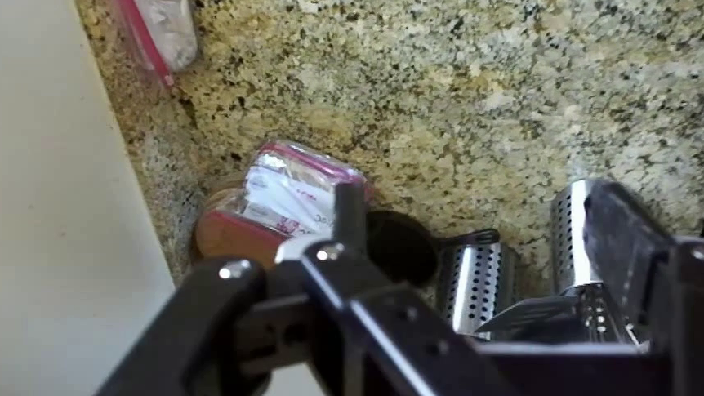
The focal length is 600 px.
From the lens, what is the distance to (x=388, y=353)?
0.088m

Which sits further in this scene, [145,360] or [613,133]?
[613,133]

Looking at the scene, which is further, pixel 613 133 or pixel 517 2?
pixel 613 133

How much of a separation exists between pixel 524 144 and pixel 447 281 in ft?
0.748

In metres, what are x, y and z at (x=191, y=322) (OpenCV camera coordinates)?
(-0.027, 0.021, 0.101)

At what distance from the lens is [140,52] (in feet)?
2.493

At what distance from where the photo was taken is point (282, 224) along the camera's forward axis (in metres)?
0.834

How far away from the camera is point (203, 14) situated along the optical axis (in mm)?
759

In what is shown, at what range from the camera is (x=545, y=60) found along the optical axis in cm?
67.8

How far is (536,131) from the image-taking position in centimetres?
74.4

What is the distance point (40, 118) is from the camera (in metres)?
0.661

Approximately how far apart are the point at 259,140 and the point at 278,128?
0.143ft

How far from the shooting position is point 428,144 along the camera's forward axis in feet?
2.631

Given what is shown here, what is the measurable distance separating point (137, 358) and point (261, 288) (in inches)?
1.03

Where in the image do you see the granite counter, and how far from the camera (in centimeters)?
(457, 53), 70.2 centimeters

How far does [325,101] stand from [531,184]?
0.982 feet

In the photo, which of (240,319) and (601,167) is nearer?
(240,319)

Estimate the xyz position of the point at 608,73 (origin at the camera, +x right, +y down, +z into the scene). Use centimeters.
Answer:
(29.3, -14.3, 66.9)
